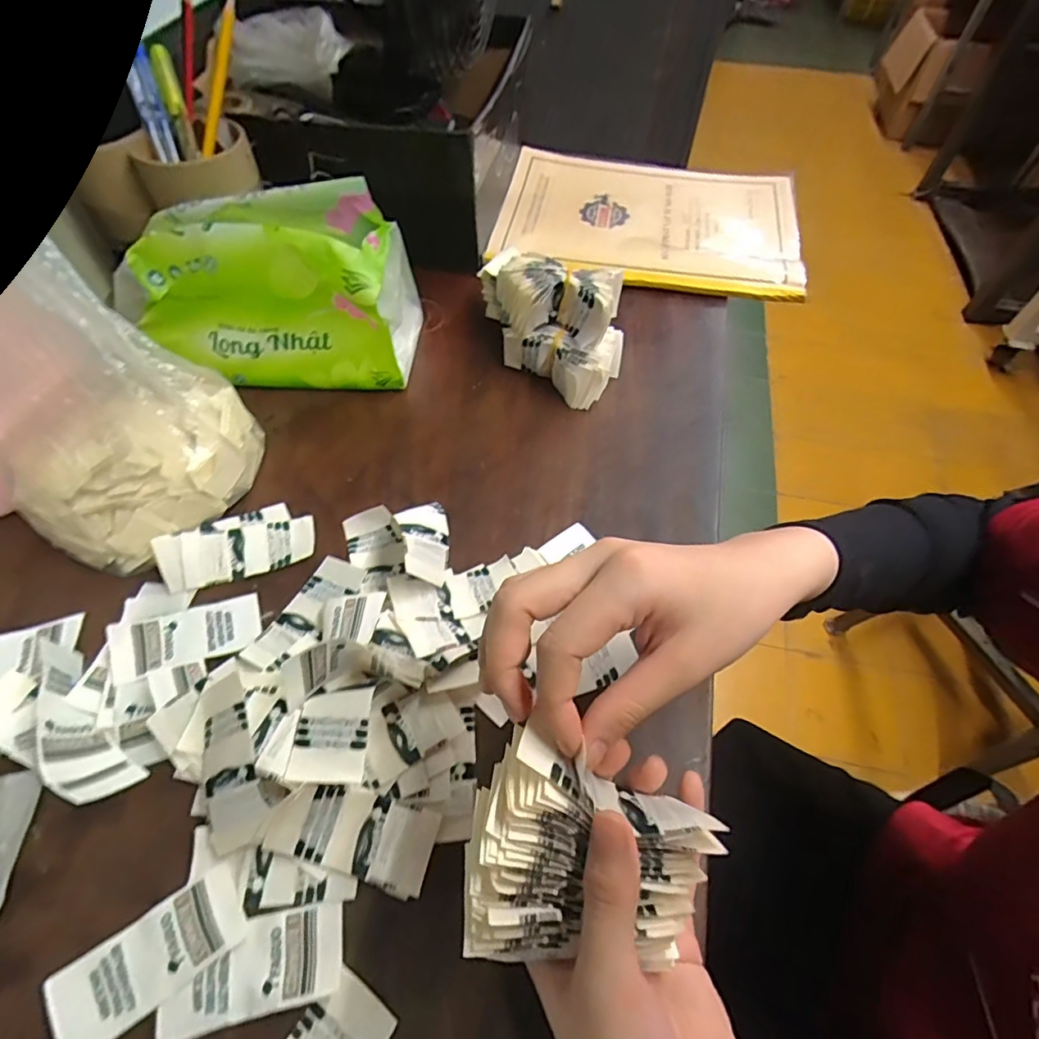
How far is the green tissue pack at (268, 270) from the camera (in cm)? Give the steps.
Edge pixels: (113, 282), (415, 282)
Actual size ≈ 22.7 cm
Apparent size = 415 - 113 = 302 px
Focal length ≈ 540 px
Depth = focal length × actual size / apparent size = 540 × 22.7 / 302 = 40.6 cm
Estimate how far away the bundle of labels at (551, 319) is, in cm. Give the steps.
Edge pixels: (569, 268), (569, 408)
Actual size ≈ 11.0 cm
Apparent size = 408 - 268 = 140 px
Depth = focal length × actual size / apparent size = 540 × 11.0 / 140 = 42.4 cm
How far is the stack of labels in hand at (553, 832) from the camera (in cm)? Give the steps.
Edge pixels: (464, 849), (726, 849)
Actual size ≈ 10.3 cm
Apparent size = 726 - 464 = 262 px
Depth = focal length × actual size / apparent size = 540 × 10.3 / 262 = 21.2 cm
